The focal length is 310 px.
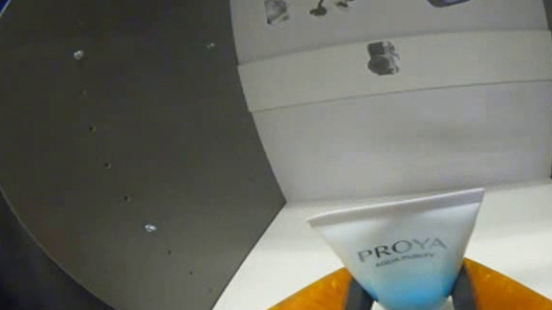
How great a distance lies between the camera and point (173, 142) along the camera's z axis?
308mm

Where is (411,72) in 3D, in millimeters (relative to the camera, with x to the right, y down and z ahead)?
(154, -115, 333)

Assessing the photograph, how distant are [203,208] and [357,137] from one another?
0.215m

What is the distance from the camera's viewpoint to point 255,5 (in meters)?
0.409

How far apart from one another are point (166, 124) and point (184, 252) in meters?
0.136

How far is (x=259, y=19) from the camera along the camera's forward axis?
415mm

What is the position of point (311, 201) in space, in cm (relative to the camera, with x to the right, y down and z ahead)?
(4.9, 7.6, 45.0)

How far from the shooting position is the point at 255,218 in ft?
1.282

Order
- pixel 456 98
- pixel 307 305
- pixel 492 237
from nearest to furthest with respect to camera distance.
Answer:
pixel 307 305 < pixel 492 237 < pixel 456 98

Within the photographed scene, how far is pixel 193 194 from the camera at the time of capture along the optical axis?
0.316 m

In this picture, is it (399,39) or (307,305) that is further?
(399,39)

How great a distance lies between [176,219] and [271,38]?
0.958ft

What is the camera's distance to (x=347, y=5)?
352mm

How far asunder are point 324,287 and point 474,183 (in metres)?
0.314

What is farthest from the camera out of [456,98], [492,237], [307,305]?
[456,98]

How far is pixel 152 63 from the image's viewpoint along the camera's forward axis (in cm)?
29.3

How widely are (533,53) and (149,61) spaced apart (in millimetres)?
418

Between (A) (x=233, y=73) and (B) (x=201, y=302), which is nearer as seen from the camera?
(B) (x=201, y=302)

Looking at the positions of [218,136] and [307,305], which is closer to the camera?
[307,305]

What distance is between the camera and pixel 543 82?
250mm

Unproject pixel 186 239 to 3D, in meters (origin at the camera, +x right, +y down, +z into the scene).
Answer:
(-0.093, 0.088, 0.286)

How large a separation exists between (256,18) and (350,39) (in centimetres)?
14.8

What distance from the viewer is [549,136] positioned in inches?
10.37
